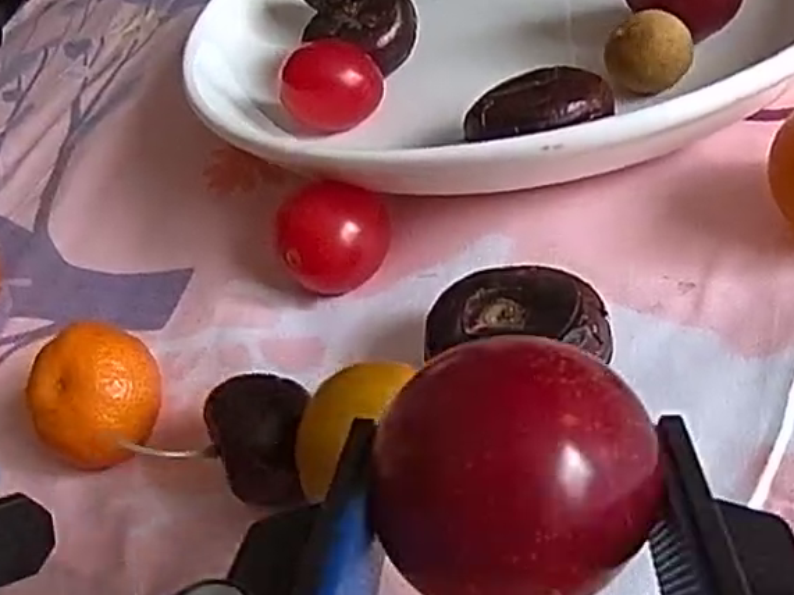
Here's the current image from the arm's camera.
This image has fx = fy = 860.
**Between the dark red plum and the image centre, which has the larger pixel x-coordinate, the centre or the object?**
The object

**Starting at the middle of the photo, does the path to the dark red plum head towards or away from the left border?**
Away from

